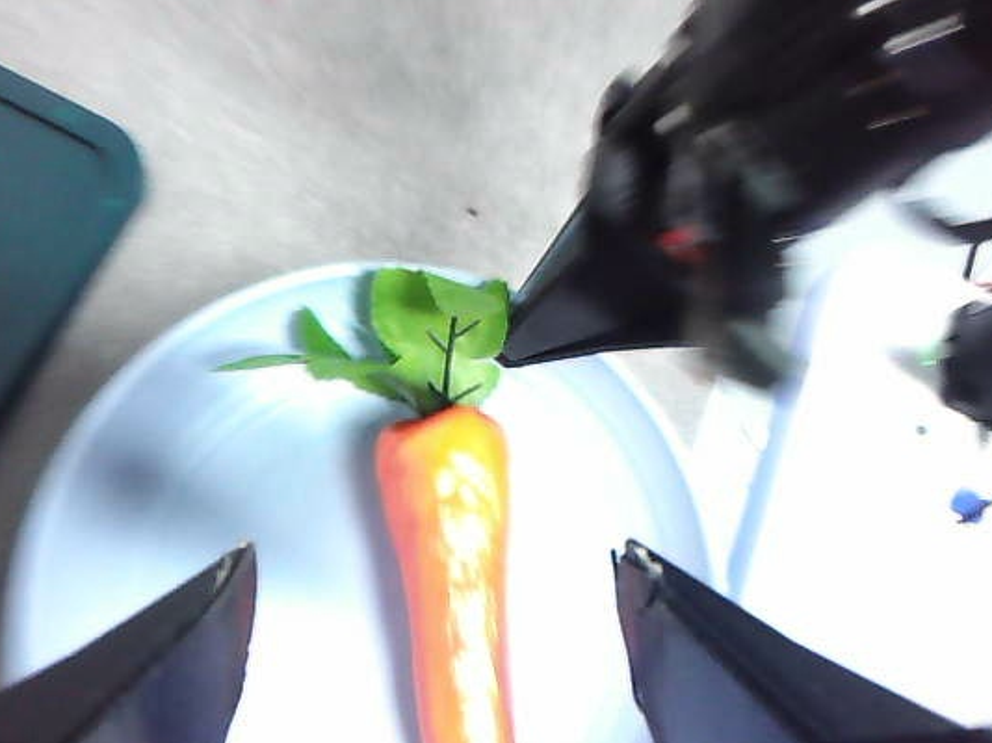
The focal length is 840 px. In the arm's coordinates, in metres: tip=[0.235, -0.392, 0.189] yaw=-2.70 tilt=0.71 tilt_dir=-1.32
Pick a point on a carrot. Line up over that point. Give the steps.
Carrot: pixel (454, 641)
Going straight down, the gripper lands at: (364, 642)
Gap right in the picture ≈ 0.027 m
Gap up in the picture ≈ -0.002 m
Picture right, in the arm's axes = (cos(yaw), sin(yaw)) = (cos(-2.70), sin(-2.70)) = (-0.904, -0.427)
Picture up, in the arm's axes = (-sin(yaw), cos(yaw)) = (0.427, -0.904)
Move = gap right × picture right + gap up × picture up = 0.027 × (-0.904, -0.427) + (-0.002) × (0.427, -0.904) = (-0.025, -0.010) m
New position = tip + move = (0.235, -0.392) + (-0.025, -0.010) = (0.210, -0.402) m
Length of the move = √((-0.025)² + (-0.010)²) = 0.027 m
Lined up before moving (within 0.02 m)? 0.027 ≥ 0.02, so no
